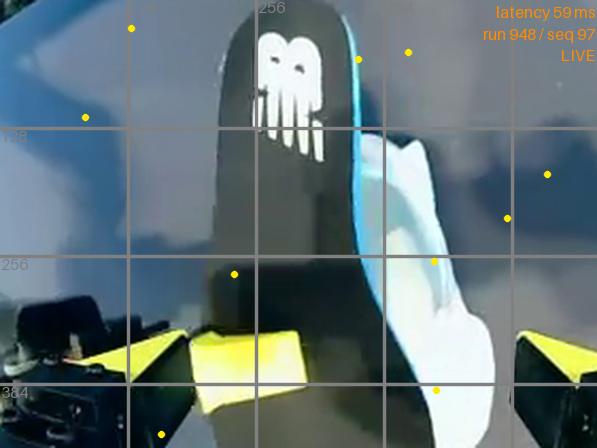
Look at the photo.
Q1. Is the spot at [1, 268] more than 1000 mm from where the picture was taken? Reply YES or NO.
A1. NO

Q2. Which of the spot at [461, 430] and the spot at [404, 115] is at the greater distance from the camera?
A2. The spot at [404, 115].

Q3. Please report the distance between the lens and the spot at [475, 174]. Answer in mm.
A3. Roughly 360 mm.

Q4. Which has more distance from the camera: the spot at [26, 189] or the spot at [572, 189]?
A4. That would be the spot at [26, 189].

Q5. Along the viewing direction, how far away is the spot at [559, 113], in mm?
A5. Somewhere near 330 mm.

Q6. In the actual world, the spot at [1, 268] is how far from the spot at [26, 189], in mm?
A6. The distance is about 150 mm.

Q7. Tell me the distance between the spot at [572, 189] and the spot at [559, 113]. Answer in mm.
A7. 68 mm

